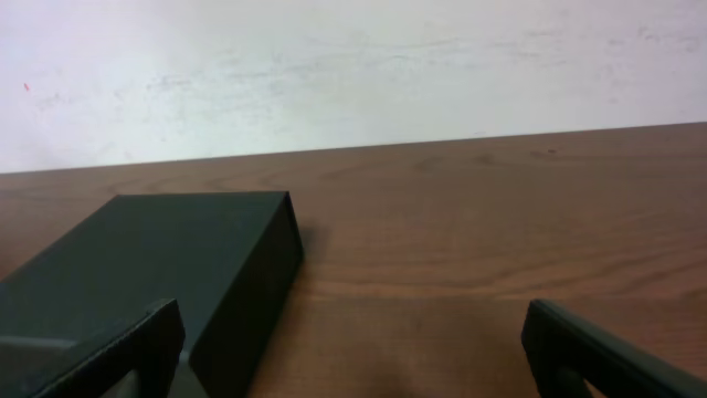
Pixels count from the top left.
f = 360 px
Along the viewing direction, how far away is the spot at pixel <59, 327> (mm)?
228
Compute the norm of the vector from the spot at pixel <477, 239> to the spot at pixel <211, 295>. [mm]
264
Between the spot at pixel <334, 222> and the spot at pixel <59, 327>, how far is it (mm)?
271
Check whether the distance from the camera to the spot at pixel <211, 295> is below 360 mm. Write 1 for yes and 0 for no.
1
What distance is there between the spot at pixel <536, 318> and the spot at pixel <145, 132> (mm)?
727
Quick one: depth of the spot at pixel <536, 318> (mm)?
88
Estimate how far from the lens the spot at pixel <334, 222> is. [mm]
434
camera to the spot at pixel <46, 218> longer than camera to the spot at pixel <477, 239>? Write 1 for yes and 0 for no.
1
